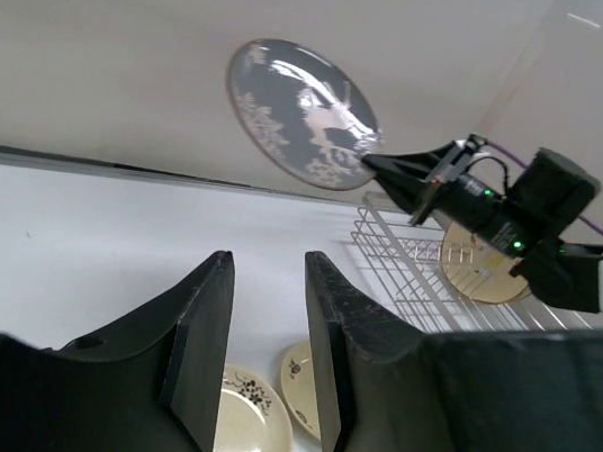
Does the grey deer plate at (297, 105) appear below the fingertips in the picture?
no
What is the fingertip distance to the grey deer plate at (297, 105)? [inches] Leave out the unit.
14.2
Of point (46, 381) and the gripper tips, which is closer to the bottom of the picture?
point (46, 381)
